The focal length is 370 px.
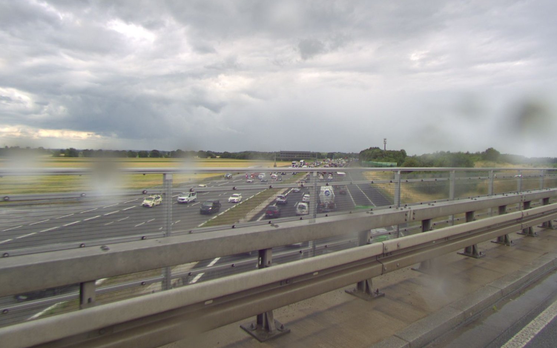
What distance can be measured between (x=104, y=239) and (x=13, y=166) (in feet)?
130

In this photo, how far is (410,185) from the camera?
616 centimetres

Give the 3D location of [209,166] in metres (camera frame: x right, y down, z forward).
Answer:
(-0.70, -0.07, 3.72)

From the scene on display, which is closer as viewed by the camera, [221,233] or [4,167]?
[4,167]

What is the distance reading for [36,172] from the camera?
112 inches

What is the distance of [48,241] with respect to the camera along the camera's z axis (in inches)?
1443

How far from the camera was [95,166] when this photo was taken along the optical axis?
3.09 m

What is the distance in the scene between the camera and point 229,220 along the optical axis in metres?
44.7

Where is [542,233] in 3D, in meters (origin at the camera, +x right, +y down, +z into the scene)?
(5.14, 1.11, 7.23)

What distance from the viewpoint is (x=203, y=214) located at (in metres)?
55.3

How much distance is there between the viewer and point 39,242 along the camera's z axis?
36.2m

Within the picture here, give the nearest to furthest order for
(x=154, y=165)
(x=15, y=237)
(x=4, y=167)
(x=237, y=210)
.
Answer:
(x=4, y=167) → (x=154, y=165) → (x=15, y=237) → (x=237, y=210)

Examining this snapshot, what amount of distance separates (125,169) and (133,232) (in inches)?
1661

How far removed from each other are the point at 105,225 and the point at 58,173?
4666 centimetres

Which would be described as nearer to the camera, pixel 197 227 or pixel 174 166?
pixel 174 166

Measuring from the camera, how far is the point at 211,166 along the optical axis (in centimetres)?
374

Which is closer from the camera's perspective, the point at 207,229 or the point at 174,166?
the point at 174,166

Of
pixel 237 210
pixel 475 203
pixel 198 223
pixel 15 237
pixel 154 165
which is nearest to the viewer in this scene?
pixel 154 165

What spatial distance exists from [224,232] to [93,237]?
13831 millimetres

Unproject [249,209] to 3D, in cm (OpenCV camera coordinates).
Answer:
(-435, 504, 5457)

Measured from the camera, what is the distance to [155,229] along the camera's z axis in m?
44.3

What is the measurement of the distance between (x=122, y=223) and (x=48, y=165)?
47.9 m

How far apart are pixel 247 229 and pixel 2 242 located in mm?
24344
